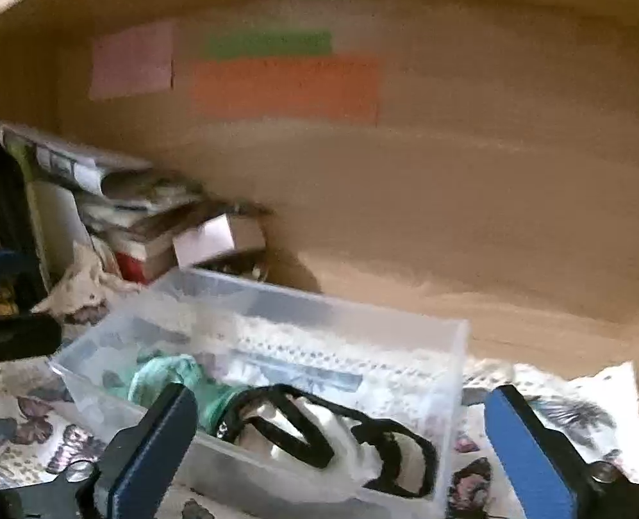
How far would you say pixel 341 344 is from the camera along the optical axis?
319mm

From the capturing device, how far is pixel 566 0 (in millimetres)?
196

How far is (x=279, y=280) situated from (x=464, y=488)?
28.2 centimetres

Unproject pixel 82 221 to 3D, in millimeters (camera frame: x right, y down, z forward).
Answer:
(-228, -40, 332)

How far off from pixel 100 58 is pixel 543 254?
528mm

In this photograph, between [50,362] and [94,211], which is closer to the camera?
[50,362]

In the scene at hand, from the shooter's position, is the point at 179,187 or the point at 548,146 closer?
the point at 548,146

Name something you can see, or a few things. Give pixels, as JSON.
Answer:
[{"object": "green cloth", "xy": [171, 374]}]

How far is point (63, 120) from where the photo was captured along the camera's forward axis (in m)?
0.435

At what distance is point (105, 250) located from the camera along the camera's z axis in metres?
0.338

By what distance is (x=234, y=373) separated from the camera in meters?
0.310

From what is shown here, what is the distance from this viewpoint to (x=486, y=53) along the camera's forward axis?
27.1cm

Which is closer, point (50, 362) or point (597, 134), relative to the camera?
point (50, 362)

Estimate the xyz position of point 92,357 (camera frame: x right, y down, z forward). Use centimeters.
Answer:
(-15.4, 6.2, 23.0)

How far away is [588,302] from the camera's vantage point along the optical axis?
0.315m

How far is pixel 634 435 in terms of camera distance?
21.3cm

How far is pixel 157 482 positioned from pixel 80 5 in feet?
1.359

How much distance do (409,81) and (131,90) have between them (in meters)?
0.304
